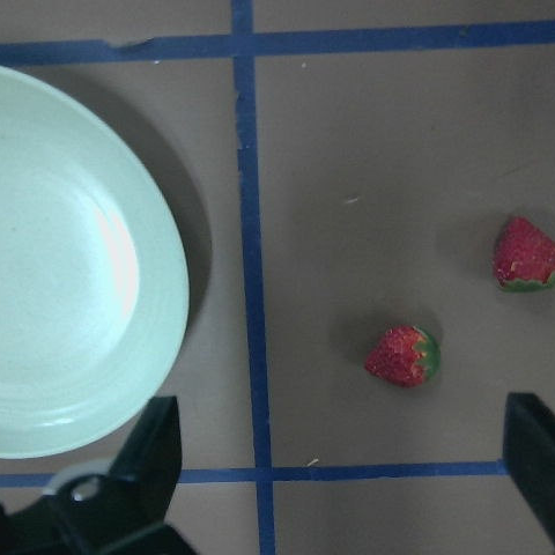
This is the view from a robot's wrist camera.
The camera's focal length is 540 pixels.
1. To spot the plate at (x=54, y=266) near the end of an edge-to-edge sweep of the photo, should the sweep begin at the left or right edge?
right
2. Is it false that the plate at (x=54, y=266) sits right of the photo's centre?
yes
